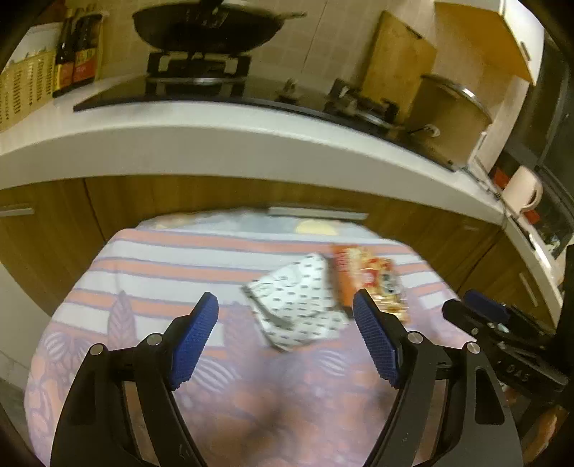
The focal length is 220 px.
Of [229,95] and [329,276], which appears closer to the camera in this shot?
[329,276]

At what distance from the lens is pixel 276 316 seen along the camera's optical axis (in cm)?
16.5

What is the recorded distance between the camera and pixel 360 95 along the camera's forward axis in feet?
1.451

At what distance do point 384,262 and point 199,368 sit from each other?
0.715ft

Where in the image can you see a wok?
(208, 25)

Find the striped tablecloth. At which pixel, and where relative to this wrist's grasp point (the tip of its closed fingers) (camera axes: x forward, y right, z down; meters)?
[161, 266], offset (0.039, -0.109, -0.010)

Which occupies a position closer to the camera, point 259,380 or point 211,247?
point 259,380

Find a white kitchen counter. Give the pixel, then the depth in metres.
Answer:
[215, 132], 0.164 metres

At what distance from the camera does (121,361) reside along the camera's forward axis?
2.19 inches

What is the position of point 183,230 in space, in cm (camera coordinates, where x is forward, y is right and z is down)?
(19.8, -10.0, -0.6)

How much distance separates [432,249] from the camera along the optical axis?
48.5cm

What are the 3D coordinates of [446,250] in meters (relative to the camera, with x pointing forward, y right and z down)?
(0.519, 0.463, 0.037)

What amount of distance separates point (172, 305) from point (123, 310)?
4.3cm

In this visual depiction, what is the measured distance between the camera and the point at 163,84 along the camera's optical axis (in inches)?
9.96

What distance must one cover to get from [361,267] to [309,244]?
2.38 inches

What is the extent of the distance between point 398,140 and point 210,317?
1.310 feet

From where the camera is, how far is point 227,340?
150 mm

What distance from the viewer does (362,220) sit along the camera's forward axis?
31.5 cm

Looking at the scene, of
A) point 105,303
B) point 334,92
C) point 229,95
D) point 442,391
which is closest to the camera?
point 105,303

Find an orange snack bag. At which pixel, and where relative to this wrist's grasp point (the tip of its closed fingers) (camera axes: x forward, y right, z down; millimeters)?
(369, 276), offset (83, 86, 6)

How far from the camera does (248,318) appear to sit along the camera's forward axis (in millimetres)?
167
